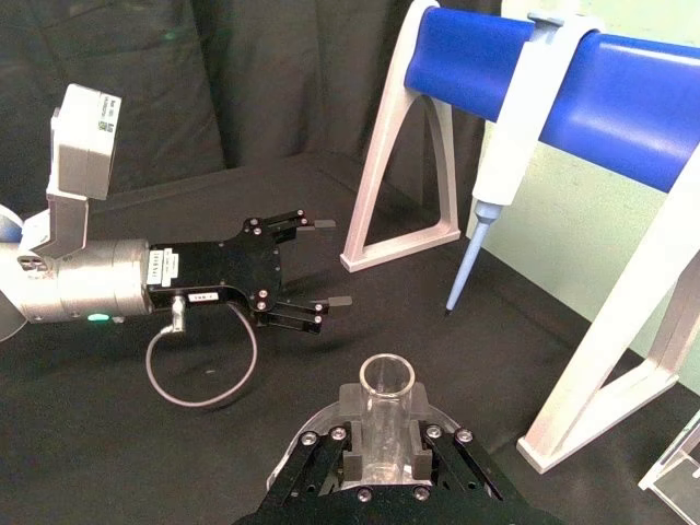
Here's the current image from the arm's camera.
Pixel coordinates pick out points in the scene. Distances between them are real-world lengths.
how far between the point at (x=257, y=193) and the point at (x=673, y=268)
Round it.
roughly 0.56 m
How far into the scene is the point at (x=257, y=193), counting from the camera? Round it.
roughly 0.67 m
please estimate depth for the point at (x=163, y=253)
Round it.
roughly 0.32 m
